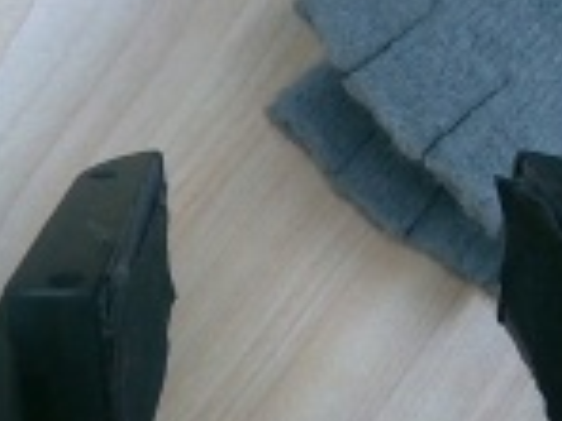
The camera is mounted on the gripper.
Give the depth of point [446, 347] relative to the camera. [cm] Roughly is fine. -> About 21cm
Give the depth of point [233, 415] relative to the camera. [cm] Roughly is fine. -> About 20cm
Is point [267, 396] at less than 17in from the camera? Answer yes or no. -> Yes
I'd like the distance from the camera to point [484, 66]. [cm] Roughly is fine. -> About 19cm
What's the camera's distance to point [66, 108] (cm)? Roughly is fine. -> About 21cm
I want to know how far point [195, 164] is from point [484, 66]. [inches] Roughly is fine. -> About 3in
